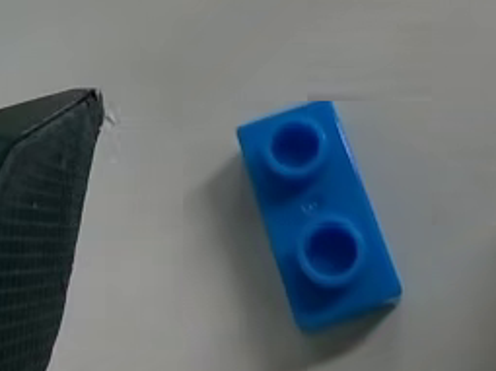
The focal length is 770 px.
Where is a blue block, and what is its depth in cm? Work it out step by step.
Pixel: (318, 214)
Endpoints: (284, 112), (353, 318)
Size in the image = sqrt((353 - 284)^2 + (318 - 112)^2) = 217 px
Physical size: about 3.5 cm
Depth = focal length * physical size / size in the image = 770 * 3.5 / 217 = 12.4 cm
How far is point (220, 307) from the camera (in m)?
0.123
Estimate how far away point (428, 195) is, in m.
0.127
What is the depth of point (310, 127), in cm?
12.7
